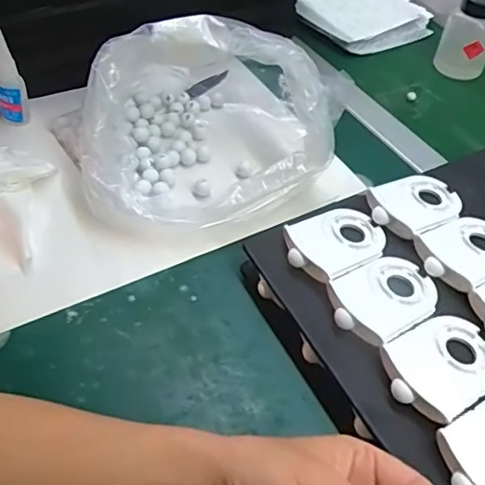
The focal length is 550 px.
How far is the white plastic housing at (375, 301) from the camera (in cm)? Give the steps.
Edges: (335, 323), (430, 278)
Physical size ≈ 7.9 cm
Apparent size = √((430 − 335)² + (323 − 278)²) = 105 px
Depth = focal length × physical size ÷ apparent size = 550 × 7.9 ÷ 105 = 41.4 cm
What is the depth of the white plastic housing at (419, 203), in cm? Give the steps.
Edges: (372, 219), (457, 194)
Physical size ≈ 7.8 cm
Apparent size = √((457 − 372)² + (219 − 194)²) = 89 px
Depth = focal length × physical size ÷ apparent size = 550 × 7.8 ÷ 89 = 48.2 cm
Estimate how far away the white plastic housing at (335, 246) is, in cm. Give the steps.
Edges: (288, 261), (382, 229)
Physical size ≈ 8.2 cm
Apparent size = √((382 − 288)² + (261 − 229)²) = 99 px
Depth = focal length × physical size ÷ apparent size = 550 × 8.2 ÷ 99 = 45.6 cm
